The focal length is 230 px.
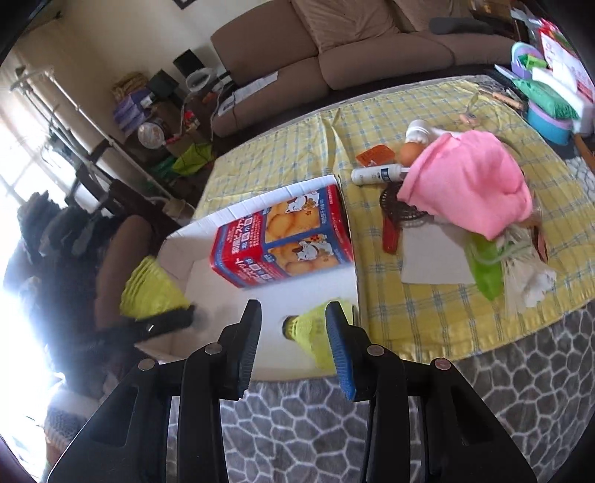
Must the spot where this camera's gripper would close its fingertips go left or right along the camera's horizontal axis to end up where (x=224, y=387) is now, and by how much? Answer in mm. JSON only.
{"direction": "left", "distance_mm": 23}

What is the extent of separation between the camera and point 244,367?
0.249 ft

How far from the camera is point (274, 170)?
0.427 metres

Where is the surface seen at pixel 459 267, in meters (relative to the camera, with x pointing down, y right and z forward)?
(0.021, 0.173, 0.189)

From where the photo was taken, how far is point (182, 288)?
1.194ft

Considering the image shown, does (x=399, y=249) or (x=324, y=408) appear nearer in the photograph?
(x=324, y=408)

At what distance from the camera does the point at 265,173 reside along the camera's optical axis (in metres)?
0.445

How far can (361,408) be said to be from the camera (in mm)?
167

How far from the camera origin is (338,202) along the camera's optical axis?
213 millimetres

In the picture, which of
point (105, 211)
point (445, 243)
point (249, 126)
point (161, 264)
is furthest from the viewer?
point (249, 126)

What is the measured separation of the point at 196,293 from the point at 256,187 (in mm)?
222

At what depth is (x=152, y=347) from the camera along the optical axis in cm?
26.8

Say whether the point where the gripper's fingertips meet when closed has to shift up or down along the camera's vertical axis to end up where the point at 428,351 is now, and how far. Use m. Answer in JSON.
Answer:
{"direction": "down", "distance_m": 0.060}

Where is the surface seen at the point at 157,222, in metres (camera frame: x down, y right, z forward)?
(-0.103, -0.574, 0.856)

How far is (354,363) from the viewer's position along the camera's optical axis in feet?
0.223

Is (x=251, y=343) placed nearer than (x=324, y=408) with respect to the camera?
Yes

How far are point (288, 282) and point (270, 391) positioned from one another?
0.132 metres

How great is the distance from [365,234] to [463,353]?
175 mm

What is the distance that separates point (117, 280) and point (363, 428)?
845 mm

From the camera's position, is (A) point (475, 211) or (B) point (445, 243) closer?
(A) point (475, 211)

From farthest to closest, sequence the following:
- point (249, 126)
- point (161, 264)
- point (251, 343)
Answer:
point (249, 126), point (161, 264), point (251, 343)

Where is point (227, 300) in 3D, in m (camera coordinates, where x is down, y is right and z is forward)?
(0.077, -0.091, 0.310)

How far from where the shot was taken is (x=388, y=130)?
13.74 inches

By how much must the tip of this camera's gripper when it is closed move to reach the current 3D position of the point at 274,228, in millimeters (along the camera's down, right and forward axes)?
(-55, -19, 101)

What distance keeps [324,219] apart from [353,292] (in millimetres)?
85

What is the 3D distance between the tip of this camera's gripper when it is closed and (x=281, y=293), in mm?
145

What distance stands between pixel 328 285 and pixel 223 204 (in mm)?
303
